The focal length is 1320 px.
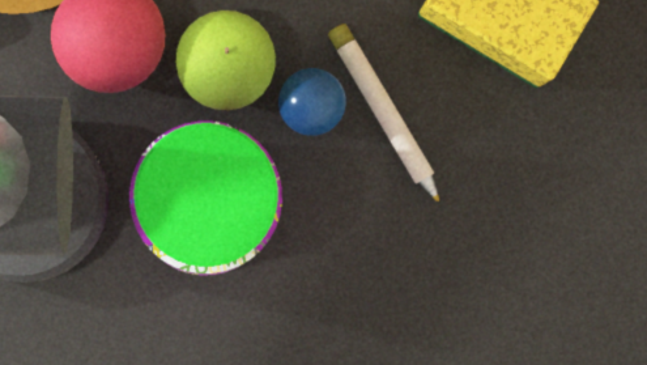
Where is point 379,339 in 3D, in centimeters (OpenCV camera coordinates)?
(3.6, 10.1, 85.4)

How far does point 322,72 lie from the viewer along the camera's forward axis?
0.831 m

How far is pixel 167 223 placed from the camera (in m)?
0.734

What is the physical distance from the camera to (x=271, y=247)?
85.2 cm

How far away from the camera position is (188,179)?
737 mm

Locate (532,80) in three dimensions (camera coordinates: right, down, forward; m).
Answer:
(0.135, -0.066, 0.863)

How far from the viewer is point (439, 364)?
85.6 cm

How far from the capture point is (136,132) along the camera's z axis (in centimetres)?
85.0

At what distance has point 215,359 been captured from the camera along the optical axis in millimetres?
843

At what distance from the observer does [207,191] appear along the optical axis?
0.738 meters

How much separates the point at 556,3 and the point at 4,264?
382 mm
